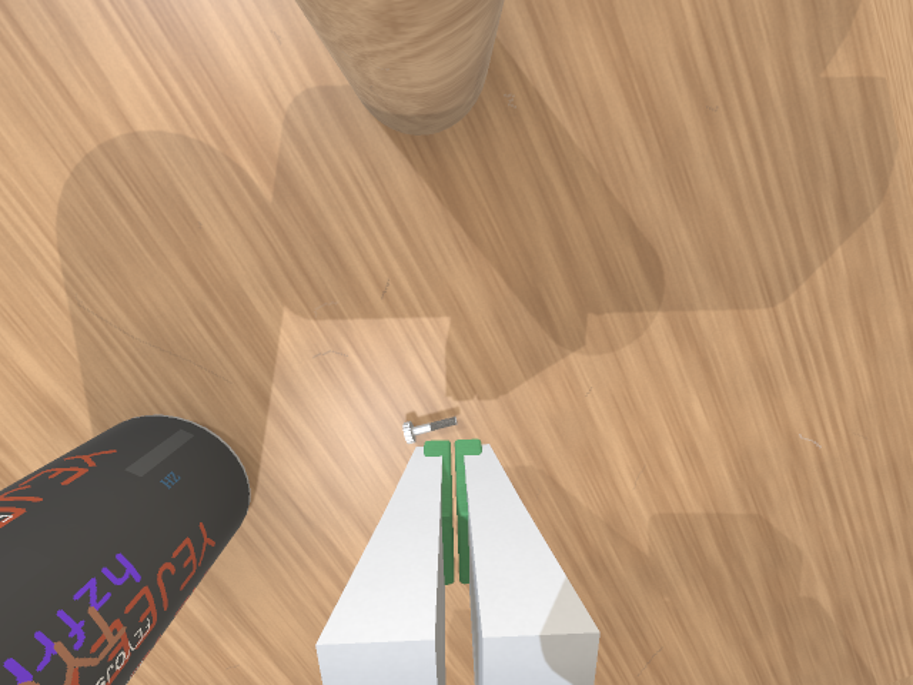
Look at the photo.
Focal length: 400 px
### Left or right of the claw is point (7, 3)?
Left.

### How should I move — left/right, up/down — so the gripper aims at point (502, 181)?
1.5 cm right, 7.3 cm up.

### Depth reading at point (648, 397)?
13.3 cm.

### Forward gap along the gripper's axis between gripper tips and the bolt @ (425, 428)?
2.5 cm.

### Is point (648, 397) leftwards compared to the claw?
No.

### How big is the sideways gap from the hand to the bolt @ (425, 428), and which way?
0.9 cm left.

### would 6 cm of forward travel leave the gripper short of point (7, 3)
No.

